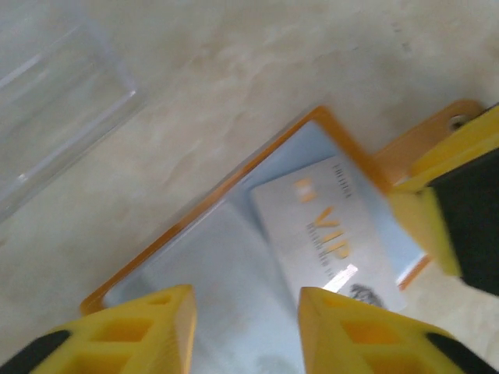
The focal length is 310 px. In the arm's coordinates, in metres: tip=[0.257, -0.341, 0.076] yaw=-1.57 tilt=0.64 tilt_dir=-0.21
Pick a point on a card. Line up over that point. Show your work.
Card: at (327, 234)
Going straight down, the gripper lands at: (229, 280)
Gap right in the picture: about 0.052 m
Gap up in the picture: about 0.022 m
Picture right, in the arm's axes = (cos(yaw), sin(yaw)) = (cos(-1.57), sin(-1.57)) = (0.001, -1.000)
Picture up, in the arm's axes = (-sin(yaw), cos(yaw)) = (1.000, 0.001)
Move = gap right * picture right + gap up * picture up = 0.052 * (0.001, -1.000) + 0.022 * (1.000, 0.001) = (0.022, -0.052) m
Goal = tip + move = (0.257, -0.341) + (0.022, -0.052) = (0.279, -0.393) m
Distance to move = sqrt(0.022^2 + (-0.052)^2) = 0.056 m
Lined up already (within 0.02 m)? 0.056 >= 0.02, so no
